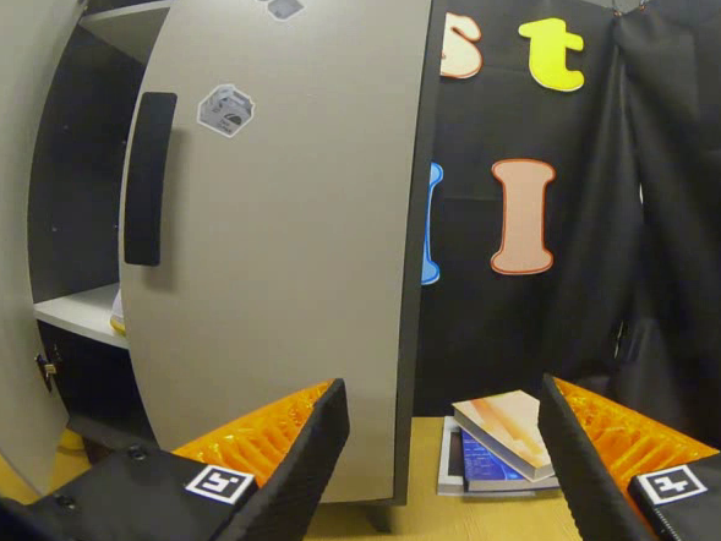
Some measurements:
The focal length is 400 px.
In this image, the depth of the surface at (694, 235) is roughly 23 inches.
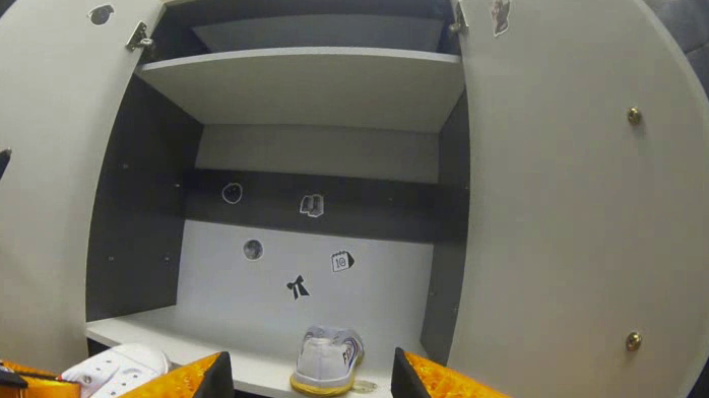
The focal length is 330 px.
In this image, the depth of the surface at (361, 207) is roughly 23 inches.
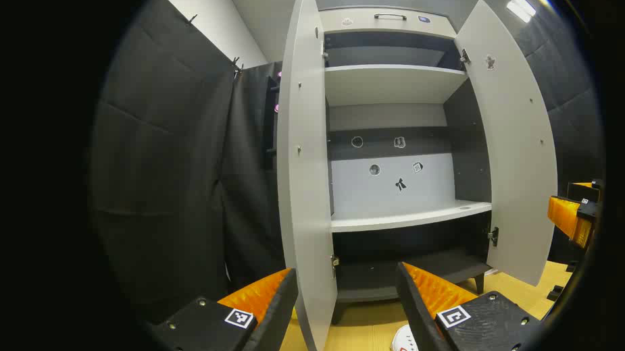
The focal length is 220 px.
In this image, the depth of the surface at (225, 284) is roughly 36 inches.
